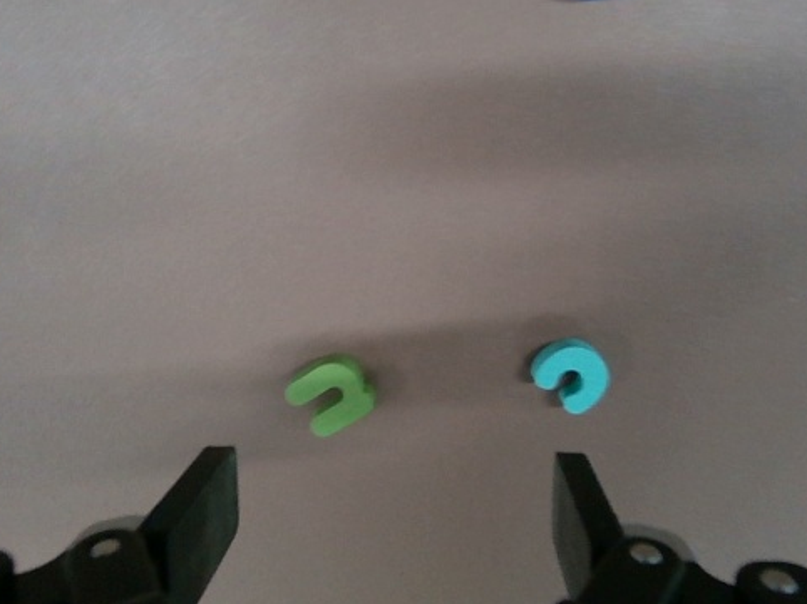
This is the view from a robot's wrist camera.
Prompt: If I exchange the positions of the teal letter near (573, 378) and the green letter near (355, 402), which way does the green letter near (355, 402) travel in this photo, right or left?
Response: Right.

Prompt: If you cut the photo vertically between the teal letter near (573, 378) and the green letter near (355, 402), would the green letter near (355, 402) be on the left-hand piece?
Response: Yes.

